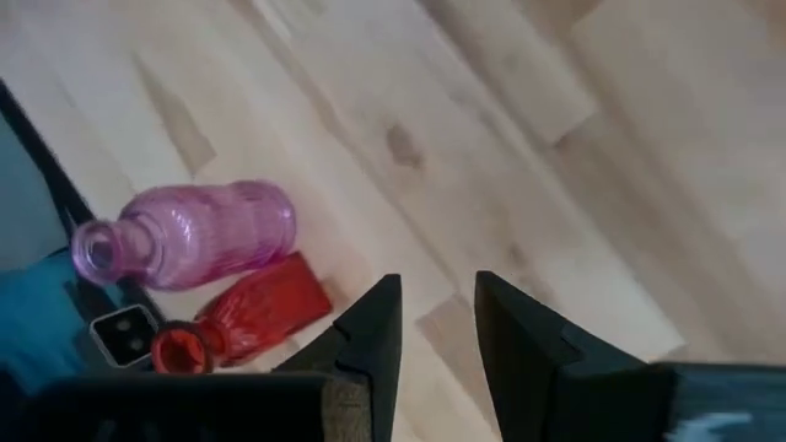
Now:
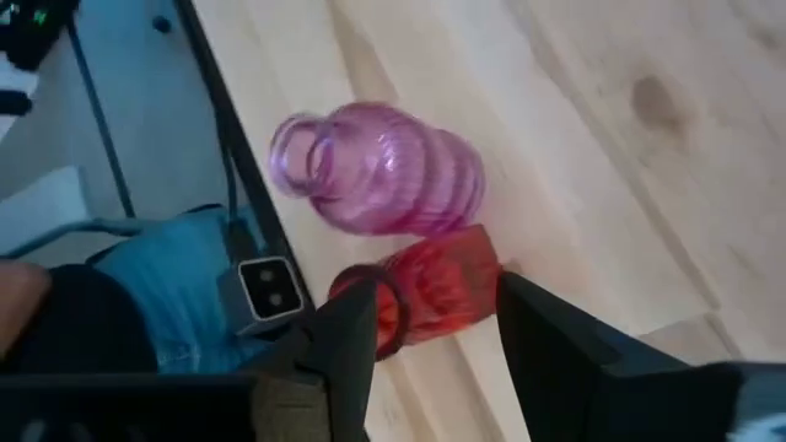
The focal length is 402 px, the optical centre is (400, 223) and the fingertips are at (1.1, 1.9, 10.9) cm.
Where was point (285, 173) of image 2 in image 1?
[91, 266]
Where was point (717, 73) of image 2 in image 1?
[435, 123]
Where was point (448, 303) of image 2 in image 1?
[267, 326]
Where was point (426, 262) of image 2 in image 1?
[248, 295]
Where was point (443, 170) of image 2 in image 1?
[244, 219]
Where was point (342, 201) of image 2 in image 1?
[154, 271]
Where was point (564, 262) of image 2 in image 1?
[362, 270]
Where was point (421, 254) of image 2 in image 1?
[243, 290]
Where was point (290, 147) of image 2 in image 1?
[88, 247]
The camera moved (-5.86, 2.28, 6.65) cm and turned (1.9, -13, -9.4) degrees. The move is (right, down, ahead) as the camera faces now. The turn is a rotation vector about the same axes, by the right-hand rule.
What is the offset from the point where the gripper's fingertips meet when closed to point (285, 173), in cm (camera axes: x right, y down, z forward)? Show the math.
Match in image 1: (91, 266)
Lens distortion: small
With the camera's turn undone = (91, 266) rotated by (-1.9, 13, 9.4) degrees = (212, 235)
Parallax in x = 212 - 285 = -73 px
Pixels from centre = 212 - 400 = -188 px
Depth = (focal length * move right - pixels from centre * move ahead) / parallax = (402 * (-5.86) - (-188) * 6.65) / (-73) = (-2355.72 - (-1250.2)) / (-73) = -1105.52 / (-73) = 15.1 cm
Right of the camera = (x - centre x) * depth / focal length = (285 - 400) * 15.1 / 402 = -4.3 cm
Down from the camera = (y - centre y) * depth / focal length = (173 - 223) * 15.1 / 402 = -1.9 cm
Offset = (right, down, depth) - fingertips = (-4.3, -1.9, 15.1) - (1.1, 1.9, 10.9) = (-5.4, -3.8, 4.2) cm
If I closed now, would that point be between the fingertips? no
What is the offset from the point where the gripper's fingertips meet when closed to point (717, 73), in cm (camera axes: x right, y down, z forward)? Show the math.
Match in image 1: (435, 123)
Lens distortion: small
With the camera's turn undone = (435, 123) rotated by (-1.9, 13, 9.4) degrees = (545, 147)
Parallax in x = 545 - 717 = -172 px
Pixels from centre = 545 - 400 = 145 px
Depth = (focal length * move right - pixels from centre * move ahead) / parallax = (402 * (-5.86) - 145 * 6.65) / (-172) = (-2355.72 - 964.25) / (-172) = -3319.97 / (-172) = 19.3 cm
Right of the camera: about 15.4 cm
Down from the camera: about -7.3 cm
Offset = (right, down, depth) - fingertips = (15.4, -7.3, 19.3) - (1.1, 1.9, 10.9) = (14.3, -9.2, 8.4) cm
If I closed now, would that point be between the fingertips? no
